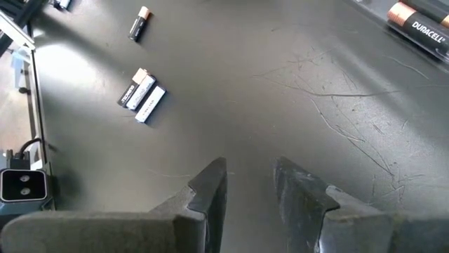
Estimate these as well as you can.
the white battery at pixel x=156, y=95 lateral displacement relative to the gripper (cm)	left by 8.2
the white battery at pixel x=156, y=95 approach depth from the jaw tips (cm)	13.9
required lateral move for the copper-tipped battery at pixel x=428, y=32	right
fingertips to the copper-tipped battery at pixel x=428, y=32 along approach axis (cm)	5.3
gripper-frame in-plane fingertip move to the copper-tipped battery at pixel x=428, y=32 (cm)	right by 11.3, up by 6.2
